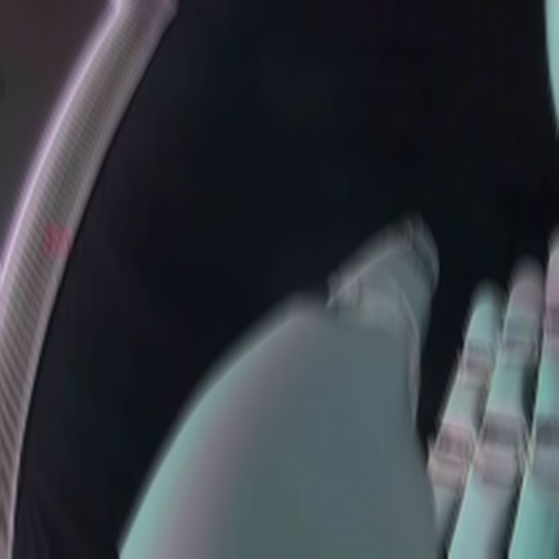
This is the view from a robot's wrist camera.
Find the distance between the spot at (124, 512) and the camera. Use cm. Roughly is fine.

76

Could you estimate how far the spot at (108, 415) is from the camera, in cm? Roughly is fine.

87

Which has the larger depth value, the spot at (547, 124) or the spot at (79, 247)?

spot at (79, 247)

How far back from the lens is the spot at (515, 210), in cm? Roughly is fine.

50

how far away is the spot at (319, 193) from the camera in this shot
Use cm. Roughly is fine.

72

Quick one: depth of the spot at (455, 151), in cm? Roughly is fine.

59

